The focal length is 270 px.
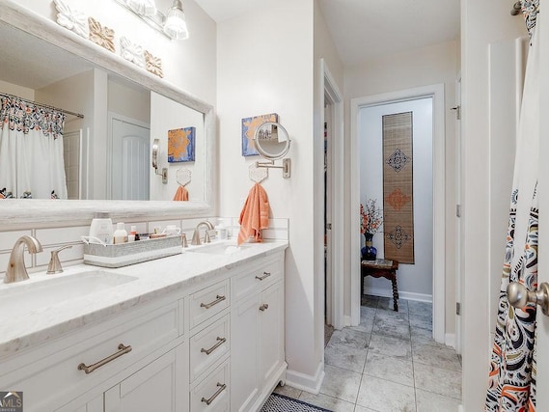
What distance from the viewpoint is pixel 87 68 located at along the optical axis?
4.05 ft

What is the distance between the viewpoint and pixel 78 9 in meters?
1.18

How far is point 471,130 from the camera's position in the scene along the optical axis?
4.38 ft

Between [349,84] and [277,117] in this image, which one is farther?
[349,84]

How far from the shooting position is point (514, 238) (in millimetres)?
1106

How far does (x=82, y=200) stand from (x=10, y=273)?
0.40m

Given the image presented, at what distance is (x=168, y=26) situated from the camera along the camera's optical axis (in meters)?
1.57

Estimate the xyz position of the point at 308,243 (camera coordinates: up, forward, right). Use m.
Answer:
(-0.25, 1.76, 0.22)

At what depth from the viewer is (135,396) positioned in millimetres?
784

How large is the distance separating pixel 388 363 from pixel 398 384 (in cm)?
23

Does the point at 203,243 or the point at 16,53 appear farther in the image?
the point at 203,243

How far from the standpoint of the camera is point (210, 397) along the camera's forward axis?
3.58ft

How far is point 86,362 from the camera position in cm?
66

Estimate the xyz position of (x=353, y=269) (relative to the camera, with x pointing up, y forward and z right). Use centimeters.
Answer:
(-64, 270, 79)

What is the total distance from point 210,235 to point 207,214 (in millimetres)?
157

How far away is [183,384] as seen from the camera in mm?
953

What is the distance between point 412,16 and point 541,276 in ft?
7.16

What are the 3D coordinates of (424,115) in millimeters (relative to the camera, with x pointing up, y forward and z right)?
(1076, 3234, 1776)

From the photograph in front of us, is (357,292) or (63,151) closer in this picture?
(63,151)

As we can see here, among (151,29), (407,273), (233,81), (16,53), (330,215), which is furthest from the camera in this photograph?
(407,273)

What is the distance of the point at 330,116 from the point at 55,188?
2.25 meters

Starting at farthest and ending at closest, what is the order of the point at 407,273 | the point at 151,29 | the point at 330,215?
the point at 407,273 → the point at 330,215 → the point at 151,29

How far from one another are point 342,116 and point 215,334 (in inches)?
87.8
